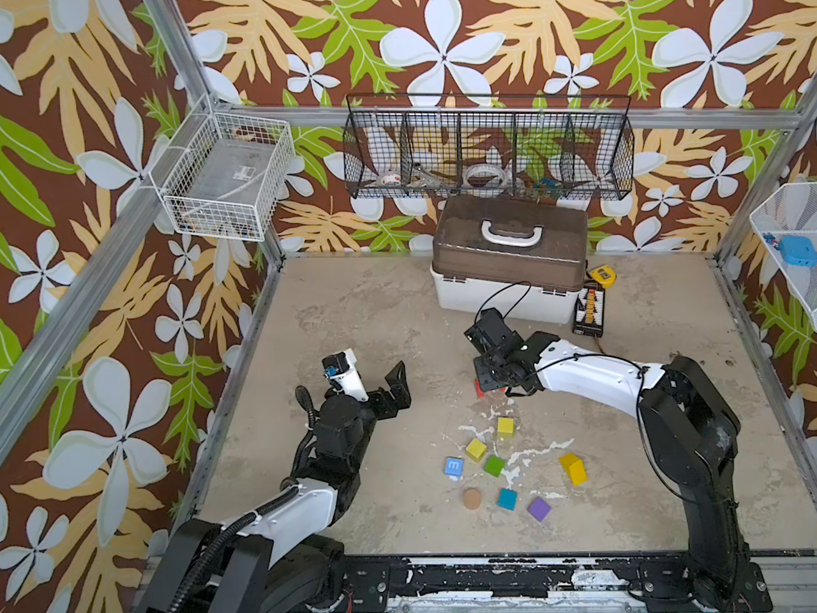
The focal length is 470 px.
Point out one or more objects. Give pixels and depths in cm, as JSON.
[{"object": "yellow wood block", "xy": [575, 468], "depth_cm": 86.6}, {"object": "black wire basket", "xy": [406, 147], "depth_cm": 98.4}, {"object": "blue letter cube", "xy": [453, 467], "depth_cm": 86.8}, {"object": "yellow connector plug", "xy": [603, 274], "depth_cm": 115.9}, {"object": "black base rail", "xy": [420, 584], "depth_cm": 76.3}, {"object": "green wood cube", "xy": [494, 465], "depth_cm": 88.7}]
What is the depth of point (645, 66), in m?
0.88
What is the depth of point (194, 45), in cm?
85.7
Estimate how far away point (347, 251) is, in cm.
126.7
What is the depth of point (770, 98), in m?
0.94
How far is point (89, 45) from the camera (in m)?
0.66
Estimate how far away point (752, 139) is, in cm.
101.3
